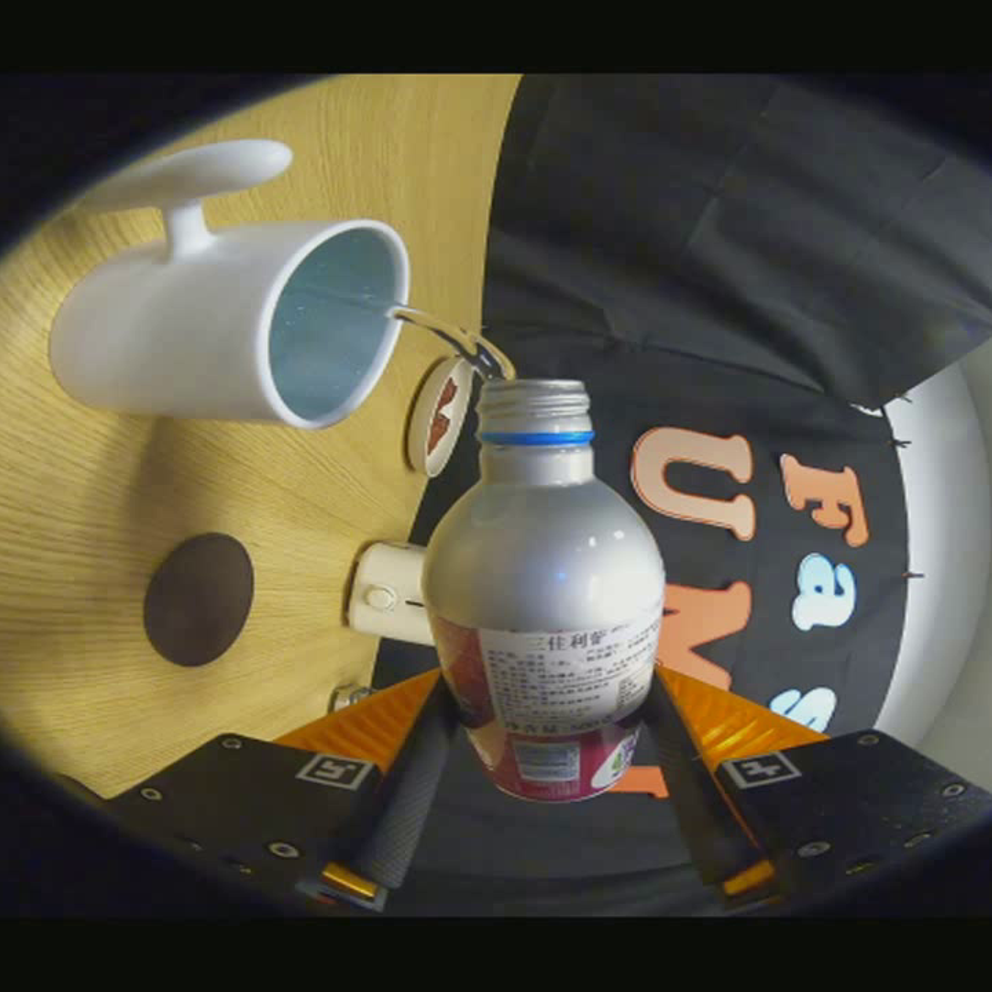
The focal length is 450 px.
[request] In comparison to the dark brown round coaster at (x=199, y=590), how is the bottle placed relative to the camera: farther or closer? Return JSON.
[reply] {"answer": "closer"}
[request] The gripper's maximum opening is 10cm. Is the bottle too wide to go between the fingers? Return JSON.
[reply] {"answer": false}
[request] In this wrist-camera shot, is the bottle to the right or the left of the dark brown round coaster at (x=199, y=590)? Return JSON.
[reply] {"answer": "right"}
